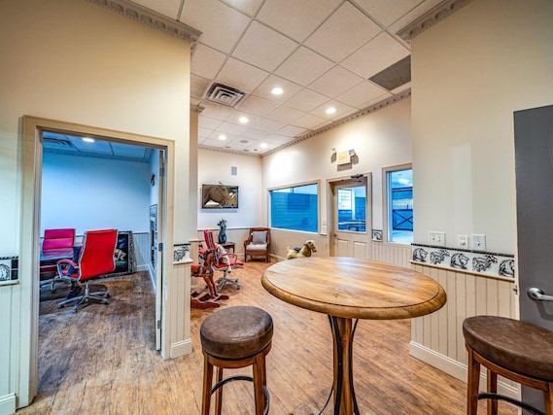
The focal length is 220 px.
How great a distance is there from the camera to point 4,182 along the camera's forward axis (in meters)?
1.40

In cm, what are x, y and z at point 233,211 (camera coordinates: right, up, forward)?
(-120, -10, 608)

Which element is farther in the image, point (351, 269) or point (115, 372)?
point (115, 372)

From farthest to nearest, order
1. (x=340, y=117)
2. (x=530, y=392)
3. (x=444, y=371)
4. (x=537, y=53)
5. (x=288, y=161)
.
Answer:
(x=288, y=161) > (x=340, y=117) > (x=444, y=371) > (x=537, y=53) > (x=530, y=392)

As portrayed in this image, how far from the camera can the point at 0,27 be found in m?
1.42

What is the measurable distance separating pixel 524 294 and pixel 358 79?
8.83ft

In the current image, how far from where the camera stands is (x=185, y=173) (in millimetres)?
2077

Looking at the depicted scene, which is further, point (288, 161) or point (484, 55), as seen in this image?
point (288, 161)

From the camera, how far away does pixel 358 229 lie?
4107 mm

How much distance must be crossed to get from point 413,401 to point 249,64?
11.2 ft

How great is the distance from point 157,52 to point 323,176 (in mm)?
3466

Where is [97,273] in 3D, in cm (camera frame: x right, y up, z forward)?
(-262, -96, 312)

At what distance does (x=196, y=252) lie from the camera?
3.92 meters

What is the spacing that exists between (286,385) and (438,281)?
1.53 m

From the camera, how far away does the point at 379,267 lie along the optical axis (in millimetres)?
1513

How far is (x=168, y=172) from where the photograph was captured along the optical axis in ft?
6.51

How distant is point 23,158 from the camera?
1.45m

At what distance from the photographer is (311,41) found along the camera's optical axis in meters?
2.23

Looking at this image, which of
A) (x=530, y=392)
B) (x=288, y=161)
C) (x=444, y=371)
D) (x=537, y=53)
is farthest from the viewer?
(x=288, y=161)

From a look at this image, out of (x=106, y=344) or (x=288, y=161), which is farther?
(x=288, y=161)

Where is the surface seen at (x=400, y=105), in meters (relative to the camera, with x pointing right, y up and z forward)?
(1.80, 1.49, 3.31)

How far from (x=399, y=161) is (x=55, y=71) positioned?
3896mm

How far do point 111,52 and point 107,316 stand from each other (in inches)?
119
